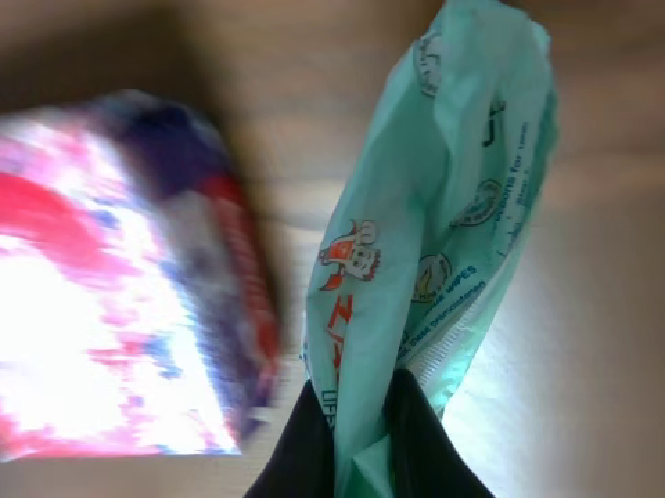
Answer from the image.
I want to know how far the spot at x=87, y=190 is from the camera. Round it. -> About 12 cm
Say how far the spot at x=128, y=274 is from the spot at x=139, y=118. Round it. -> About 5 cm
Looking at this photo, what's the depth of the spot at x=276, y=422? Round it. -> About 23 cm
